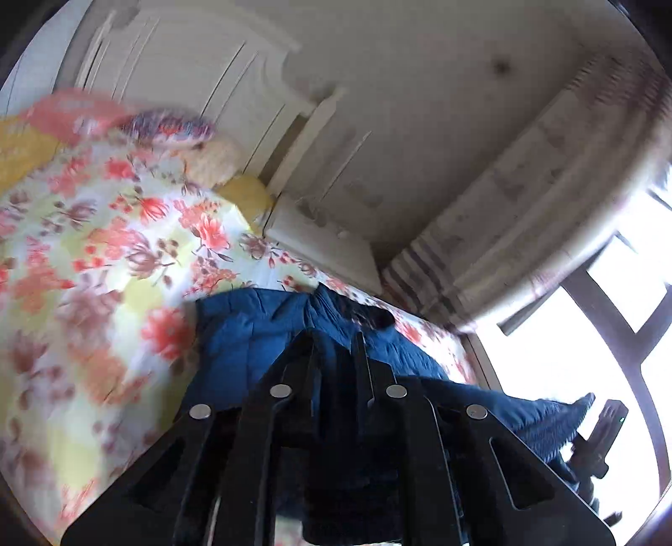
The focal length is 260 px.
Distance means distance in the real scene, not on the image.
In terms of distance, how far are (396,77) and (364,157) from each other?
0.418m

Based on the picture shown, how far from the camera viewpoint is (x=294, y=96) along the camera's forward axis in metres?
0.882

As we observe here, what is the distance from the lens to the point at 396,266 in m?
1.142

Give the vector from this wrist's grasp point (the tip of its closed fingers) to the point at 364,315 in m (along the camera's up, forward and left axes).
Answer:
(-0.040, 0.374, -0.052)

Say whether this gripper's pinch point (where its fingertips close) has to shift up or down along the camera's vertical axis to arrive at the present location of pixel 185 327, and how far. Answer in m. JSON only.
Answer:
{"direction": "down", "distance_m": 0.031}

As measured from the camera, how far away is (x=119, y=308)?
21.4cm

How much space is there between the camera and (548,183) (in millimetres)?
706

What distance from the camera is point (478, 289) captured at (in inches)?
32.91

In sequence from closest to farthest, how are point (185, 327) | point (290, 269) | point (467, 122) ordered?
point (185, 327), point (290, 269), point (467, 122)

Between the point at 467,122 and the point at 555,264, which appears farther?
the point at 467,122

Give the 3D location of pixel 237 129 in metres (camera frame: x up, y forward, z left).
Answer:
(0.648, 0.942, 0.440)

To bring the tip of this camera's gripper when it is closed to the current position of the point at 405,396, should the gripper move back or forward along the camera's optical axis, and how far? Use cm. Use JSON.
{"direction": "back", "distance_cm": 5.7}

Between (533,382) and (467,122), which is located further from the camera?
(467,122)

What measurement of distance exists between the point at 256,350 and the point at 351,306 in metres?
0.232

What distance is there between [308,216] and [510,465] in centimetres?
114.6

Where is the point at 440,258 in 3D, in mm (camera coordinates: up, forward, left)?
(81, 1050, -440)

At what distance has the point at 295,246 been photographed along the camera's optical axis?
35.85 inches

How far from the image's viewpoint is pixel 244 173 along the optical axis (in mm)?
1062

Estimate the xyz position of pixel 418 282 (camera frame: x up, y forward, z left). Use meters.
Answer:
(-0.022, 1.097, -0.351)

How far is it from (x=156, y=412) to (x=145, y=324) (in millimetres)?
106

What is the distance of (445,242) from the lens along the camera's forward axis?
1031mm

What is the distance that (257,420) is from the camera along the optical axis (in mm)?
64

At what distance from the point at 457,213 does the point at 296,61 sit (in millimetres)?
961

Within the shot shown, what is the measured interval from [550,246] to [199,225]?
35.44 inches

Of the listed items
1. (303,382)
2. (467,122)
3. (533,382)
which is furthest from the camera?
(467,122)

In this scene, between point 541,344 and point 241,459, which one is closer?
point 241,459

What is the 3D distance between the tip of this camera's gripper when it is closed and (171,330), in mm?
258
